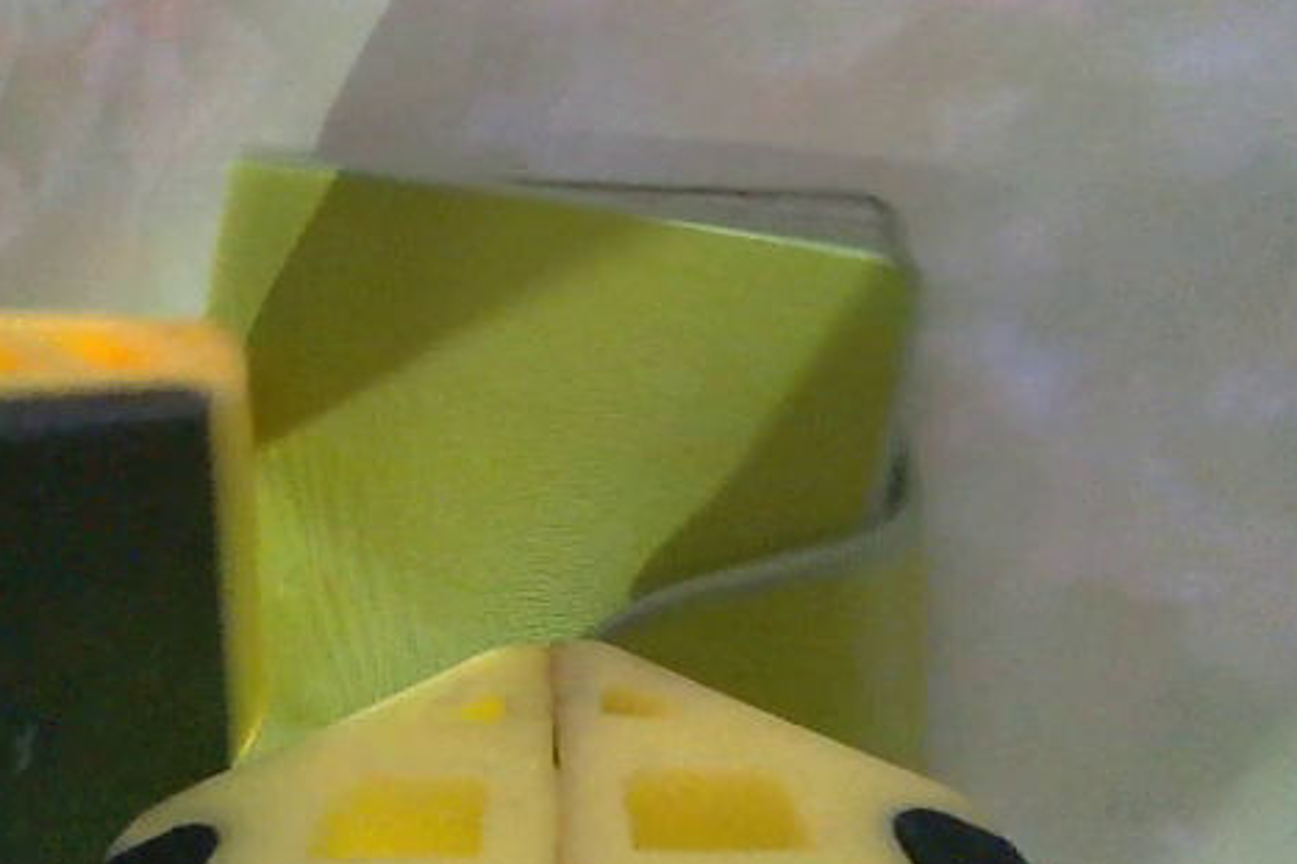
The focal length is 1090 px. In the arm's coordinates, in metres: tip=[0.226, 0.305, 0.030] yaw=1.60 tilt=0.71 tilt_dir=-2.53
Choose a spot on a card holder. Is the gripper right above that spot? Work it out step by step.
Card holder: at (584, 365)
Spot straight below the gripper: (641, 659)
Error right in the picture ≈ 0.001 m
Error up in the picture ≈ 0.029 m
Picture right, in the arm's axes = (cos(yaw), sin(yaw)) = (cos(1.60), sin(1.60)) = (-0.029, 1.000)
Picture up, in the arm's axes = (-sin(yaw), cos(yaw)) = (-1.000, -0.029)
Move = error right × picture right + error up × picture up = 0.001 × (-0.029, 1.000) + 0.029 × (-1.000, -0.029) = (-0.029, 0.000) m
Goal = tip + move = (0.226, 0.305) + (-0.029, 0.000) = (0.197, 0.305) m
Distance to move = √((-0.029)² + 0.000²) = 0.029 m
Lined up (within 0.02 m)? 0.029 ≥ 0.02, so no
